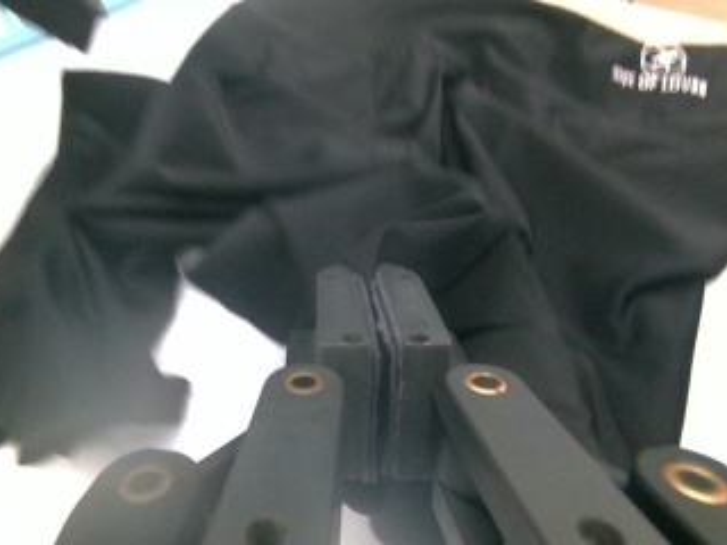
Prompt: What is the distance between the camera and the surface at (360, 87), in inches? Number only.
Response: 11.1

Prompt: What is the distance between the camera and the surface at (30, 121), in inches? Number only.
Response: 10.8

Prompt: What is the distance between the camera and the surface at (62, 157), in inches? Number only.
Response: 8.9

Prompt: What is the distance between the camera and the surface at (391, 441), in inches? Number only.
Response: 3.3

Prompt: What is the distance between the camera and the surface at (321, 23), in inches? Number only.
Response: 12.7

